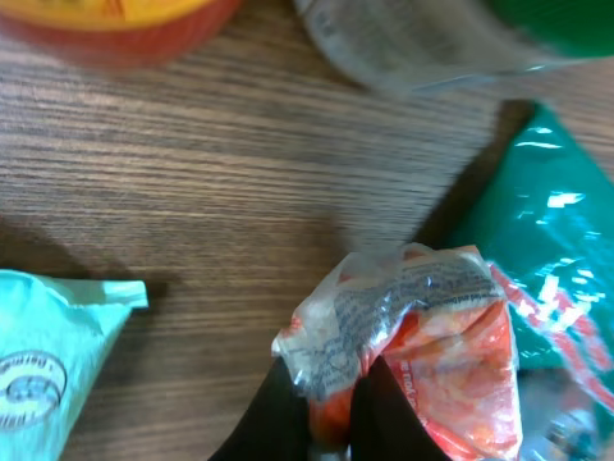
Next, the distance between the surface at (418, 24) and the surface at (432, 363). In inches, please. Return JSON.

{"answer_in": 2.8}

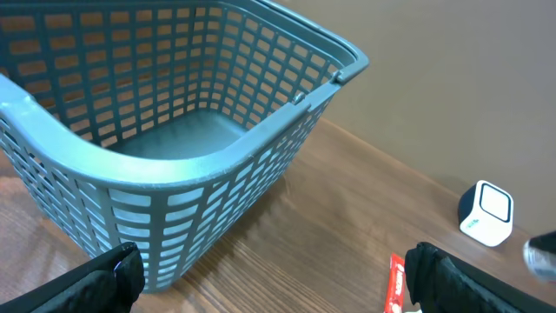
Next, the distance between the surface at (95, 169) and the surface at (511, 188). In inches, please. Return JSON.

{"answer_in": 35.0}

